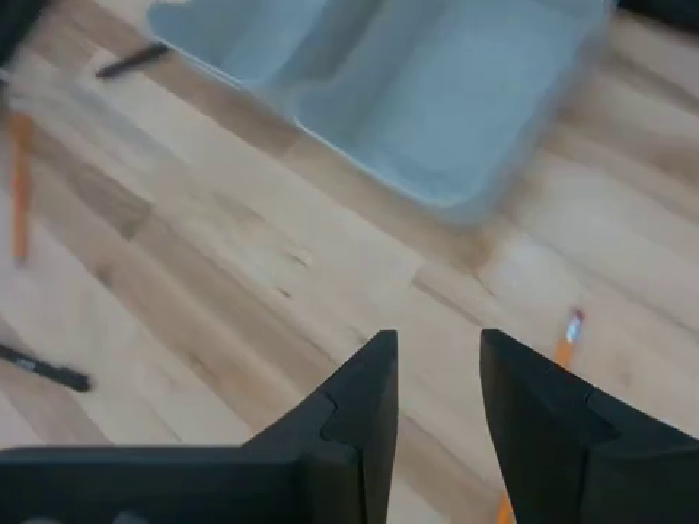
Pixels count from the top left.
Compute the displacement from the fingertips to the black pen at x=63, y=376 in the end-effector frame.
left by 29.1 centimetres, then down by 17.3 centimetres, then forward by 24.4 centimetres
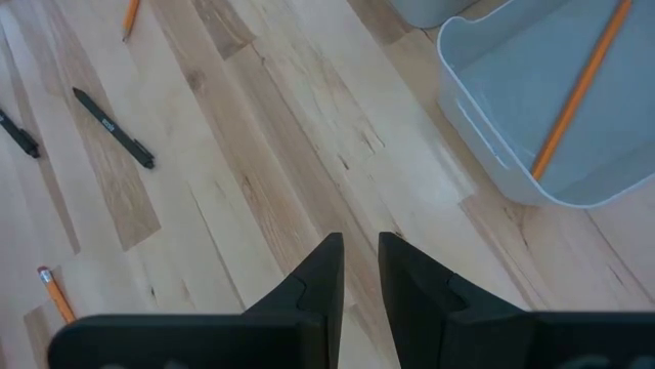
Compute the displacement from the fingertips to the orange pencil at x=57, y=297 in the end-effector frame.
left by 28.0 centimetres, then down by 16.3 centimetres, then forward by 17.2 centimetres
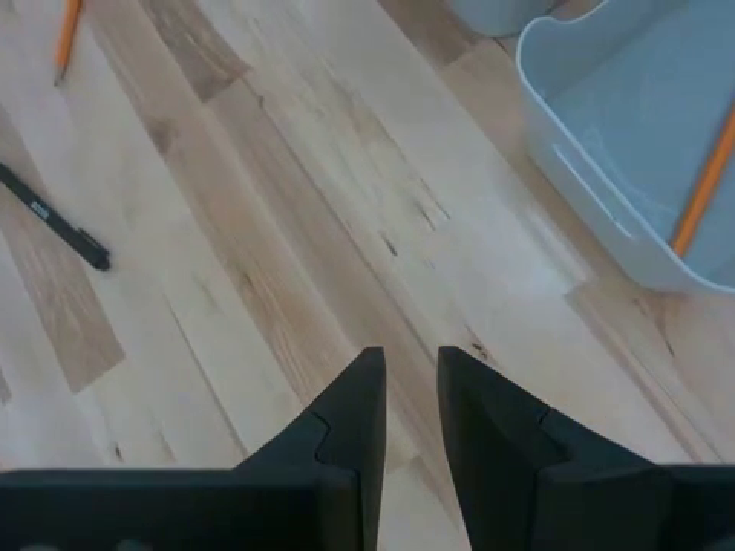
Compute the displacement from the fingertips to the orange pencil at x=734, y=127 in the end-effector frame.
right by 17.9 centimetres, then up by 4.0 centimetres, then forward by 16.6 centimetres
